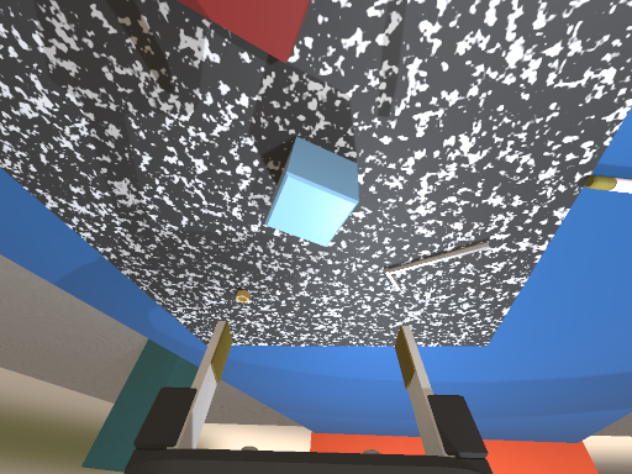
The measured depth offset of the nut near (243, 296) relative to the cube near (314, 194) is 13.8 centimetres.
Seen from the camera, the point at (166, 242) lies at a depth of 22.9 centimetres.
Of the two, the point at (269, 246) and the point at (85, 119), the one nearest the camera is the point at (85, 119).
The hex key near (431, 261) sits 21.1 centimetres from the camera.
